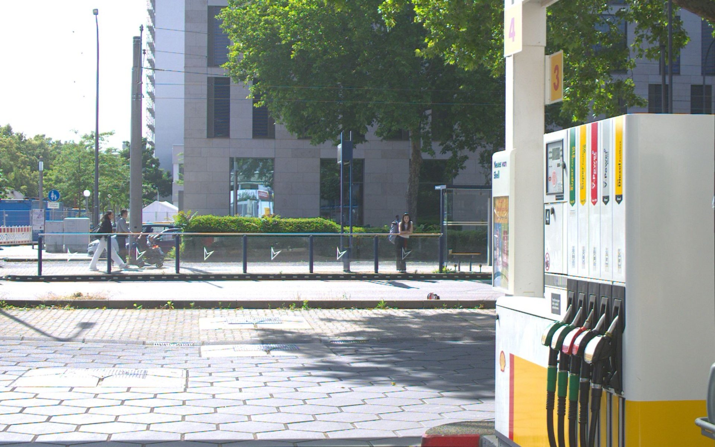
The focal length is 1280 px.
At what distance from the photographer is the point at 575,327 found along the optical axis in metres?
5.99

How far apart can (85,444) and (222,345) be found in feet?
24.3

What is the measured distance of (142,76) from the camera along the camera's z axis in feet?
132

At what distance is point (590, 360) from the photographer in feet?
17.4

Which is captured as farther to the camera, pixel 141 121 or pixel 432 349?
pixel 141 121

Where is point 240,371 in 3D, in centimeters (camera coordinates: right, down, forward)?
(-118, 155, 1305)

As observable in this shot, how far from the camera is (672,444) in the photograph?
528 centimetres

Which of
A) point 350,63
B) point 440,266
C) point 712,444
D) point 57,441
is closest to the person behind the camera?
point 712,444

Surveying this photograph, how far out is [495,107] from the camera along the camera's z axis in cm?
5594

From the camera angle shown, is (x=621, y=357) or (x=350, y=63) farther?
(x=350, y=63)

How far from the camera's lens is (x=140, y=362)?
14.0 meters

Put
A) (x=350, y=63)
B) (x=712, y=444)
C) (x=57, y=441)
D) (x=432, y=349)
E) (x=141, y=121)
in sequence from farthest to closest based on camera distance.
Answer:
(x=350, y=63) → (x=141, y=121) → (x=432, y=349) → (x=57, y=441) → (x=712, y=444)

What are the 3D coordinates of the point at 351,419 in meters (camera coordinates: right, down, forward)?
(-0.03, 1.54, 9.87)

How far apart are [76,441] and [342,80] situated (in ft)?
160

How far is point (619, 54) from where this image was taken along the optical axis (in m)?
29.5

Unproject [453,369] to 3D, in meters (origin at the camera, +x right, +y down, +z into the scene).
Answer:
(1.02, 1.56, 13.30)

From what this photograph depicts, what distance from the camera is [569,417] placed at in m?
6.19

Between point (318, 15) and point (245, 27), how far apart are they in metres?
4.98

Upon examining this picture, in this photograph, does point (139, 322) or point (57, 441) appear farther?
point (139, 322)

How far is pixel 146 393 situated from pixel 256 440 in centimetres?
267

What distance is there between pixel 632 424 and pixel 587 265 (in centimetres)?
87

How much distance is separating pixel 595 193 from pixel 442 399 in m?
5.50

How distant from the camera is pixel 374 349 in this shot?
15.6 meters
